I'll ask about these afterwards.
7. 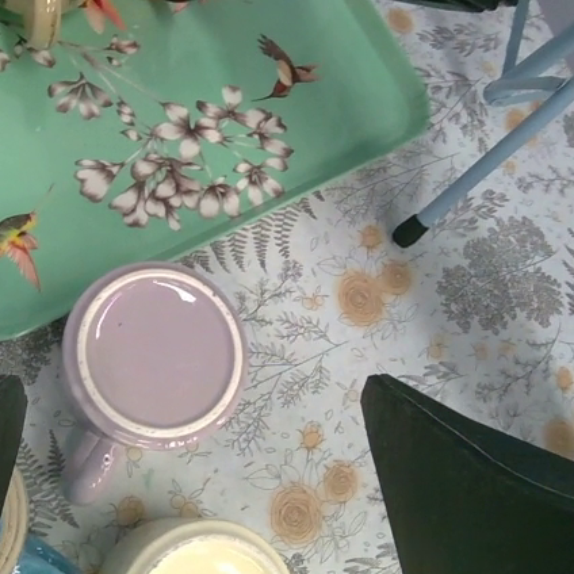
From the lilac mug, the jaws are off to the right as seen in the photo.
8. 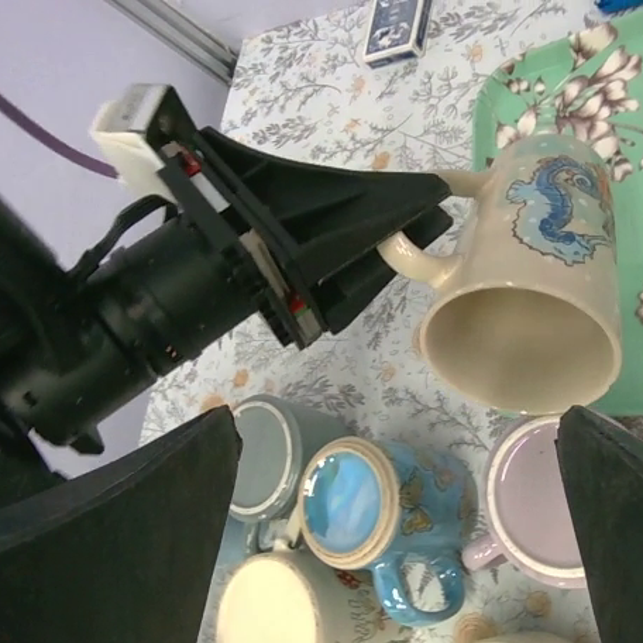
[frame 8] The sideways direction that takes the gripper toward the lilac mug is right.
